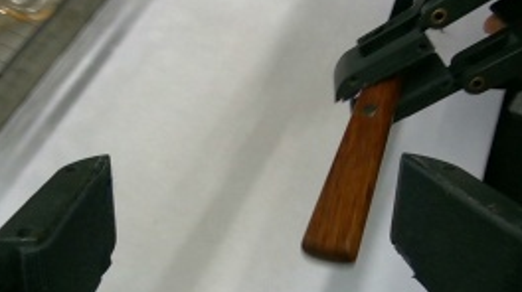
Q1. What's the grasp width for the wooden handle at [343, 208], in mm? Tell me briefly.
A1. 15 mm

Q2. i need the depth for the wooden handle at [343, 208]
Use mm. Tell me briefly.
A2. The depth is 139 mm.

